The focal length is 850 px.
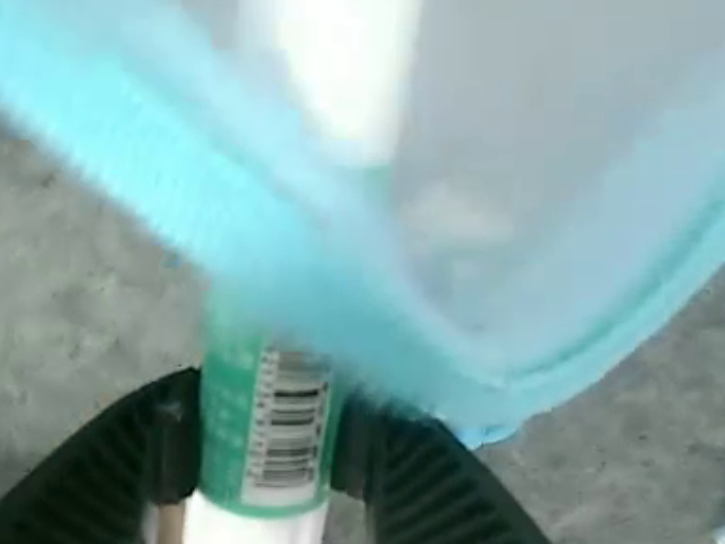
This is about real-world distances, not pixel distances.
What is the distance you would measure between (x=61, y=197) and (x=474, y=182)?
0.094 m

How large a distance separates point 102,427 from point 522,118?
11.1 centimetres

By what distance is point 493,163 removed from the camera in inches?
7.31

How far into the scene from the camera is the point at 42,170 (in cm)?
18.9

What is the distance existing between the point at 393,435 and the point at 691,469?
0.149m

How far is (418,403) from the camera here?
127mm

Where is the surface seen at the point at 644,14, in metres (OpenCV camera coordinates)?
(0.055, -0.051, 0.170)

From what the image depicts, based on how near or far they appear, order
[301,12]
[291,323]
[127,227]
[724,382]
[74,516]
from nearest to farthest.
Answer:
[74,516], [291,323], [301,12], [127,227], [724,382]

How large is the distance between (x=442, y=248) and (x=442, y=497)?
0.095 m

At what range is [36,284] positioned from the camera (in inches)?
8.10

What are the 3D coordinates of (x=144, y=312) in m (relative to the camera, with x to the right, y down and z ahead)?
(-0.054, 0.010, 0.210)

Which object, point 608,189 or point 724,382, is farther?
point 724,382

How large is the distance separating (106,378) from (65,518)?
132mm

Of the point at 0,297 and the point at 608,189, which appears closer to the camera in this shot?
the point at 608,189

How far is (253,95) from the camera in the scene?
17.5cm

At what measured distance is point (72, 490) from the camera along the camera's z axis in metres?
0.098

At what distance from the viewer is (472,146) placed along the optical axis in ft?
0.603

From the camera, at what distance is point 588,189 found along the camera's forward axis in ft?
0.617

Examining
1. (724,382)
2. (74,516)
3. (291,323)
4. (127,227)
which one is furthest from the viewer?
(724,382)

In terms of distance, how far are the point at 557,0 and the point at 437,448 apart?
9.8cm

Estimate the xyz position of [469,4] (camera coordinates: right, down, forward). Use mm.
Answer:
(21, -52, 167)

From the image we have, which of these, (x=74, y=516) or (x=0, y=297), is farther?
(x=0, y=297)

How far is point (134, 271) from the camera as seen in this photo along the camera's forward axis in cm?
20.3
